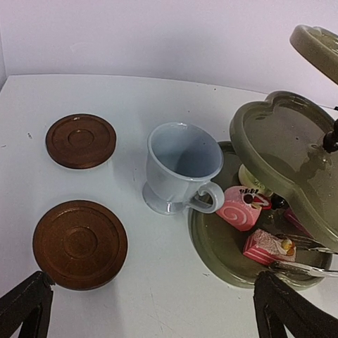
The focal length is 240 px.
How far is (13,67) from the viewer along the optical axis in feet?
1.389

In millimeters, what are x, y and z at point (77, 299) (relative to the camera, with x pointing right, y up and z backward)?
(-96, -140, -216)

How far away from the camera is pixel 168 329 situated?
0.219m

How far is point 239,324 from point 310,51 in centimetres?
28.9

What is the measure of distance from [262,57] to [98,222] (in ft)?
1.833

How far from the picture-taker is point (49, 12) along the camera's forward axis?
0.357m

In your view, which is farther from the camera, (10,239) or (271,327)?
(10,239)

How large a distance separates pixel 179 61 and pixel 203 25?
0.106 m

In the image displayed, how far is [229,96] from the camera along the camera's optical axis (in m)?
0.558

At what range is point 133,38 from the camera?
0.452m

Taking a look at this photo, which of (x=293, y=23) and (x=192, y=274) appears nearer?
(x=192, y=274)

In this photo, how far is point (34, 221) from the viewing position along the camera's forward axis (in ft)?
0.839

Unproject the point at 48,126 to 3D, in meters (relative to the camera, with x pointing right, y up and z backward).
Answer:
(-0.198, 0.070, -0.357)

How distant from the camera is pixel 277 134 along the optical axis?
0.262 metres

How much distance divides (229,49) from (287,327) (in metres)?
0.576

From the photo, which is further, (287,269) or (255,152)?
(287,269)

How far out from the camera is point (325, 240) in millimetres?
183
